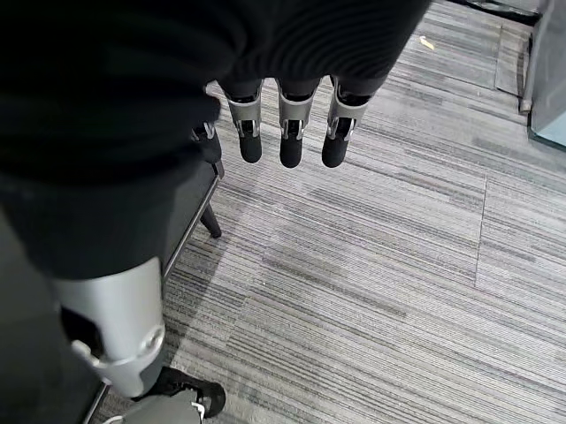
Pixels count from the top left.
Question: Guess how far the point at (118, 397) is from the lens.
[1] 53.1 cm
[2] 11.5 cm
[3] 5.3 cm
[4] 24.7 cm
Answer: 1

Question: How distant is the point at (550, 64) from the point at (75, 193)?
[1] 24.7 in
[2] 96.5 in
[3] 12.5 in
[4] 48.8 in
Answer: 4

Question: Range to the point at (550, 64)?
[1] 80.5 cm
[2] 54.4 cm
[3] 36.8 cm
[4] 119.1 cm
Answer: 1

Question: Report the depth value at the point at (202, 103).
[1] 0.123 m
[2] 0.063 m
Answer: 2

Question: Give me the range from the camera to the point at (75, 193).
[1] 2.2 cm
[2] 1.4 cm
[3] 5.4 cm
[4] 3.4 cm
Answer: 3

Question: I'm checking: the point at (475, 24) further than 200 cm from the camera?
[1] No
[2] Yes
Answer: 1

